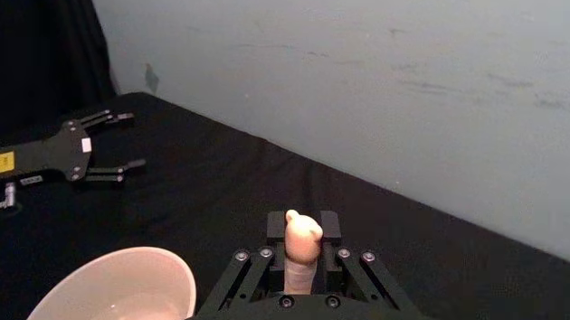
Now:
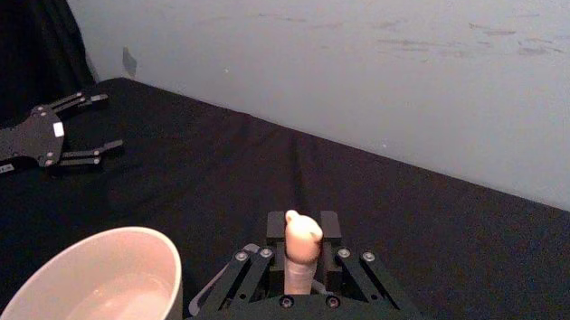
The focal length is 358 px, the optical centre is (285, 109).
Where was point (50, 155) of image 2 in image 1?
[77, 169]
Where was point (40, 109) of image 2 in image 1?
[70, 124]
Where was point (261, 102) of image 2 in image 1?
[278, 129]
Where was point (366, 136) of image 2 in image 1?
[380, 170]
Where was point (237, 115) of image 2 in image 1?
[254, 139]
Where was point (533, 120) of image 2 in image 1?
[548, 171]
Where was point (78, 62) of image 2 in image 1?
[102, 75]
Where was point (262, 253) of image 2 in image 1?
on the gripper
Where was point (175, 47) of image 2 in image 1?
[198, 68]
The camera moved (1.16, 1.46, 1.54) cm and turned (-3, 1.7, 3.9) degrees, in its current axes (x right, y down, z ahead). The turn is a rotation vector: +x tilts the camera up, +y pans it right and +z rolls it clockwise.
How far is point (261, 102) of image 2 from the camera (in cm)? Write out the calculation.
In image 1: (278, 129)
Lens distortion: small
Corrected for the turn = (278, 129) rotated by (3, -1.7, -3.9) degrees = (268, 111)
Disparity in y = 111 - 102 = 9 px, too small to triangulate
Depth by eye ~ 59.6 cm
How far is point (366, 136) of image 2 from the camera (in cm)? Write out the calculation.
In image 1: (380, 170)
Lens distortion: small
Corrected for the turn = (380, 170) rotated by (3, -1.7, -3.9) degrees = (371, 144)
Disparity in y = 144 - 136 = 8 px, too small to triangulate
Depth by eye ~ 49.2 cm
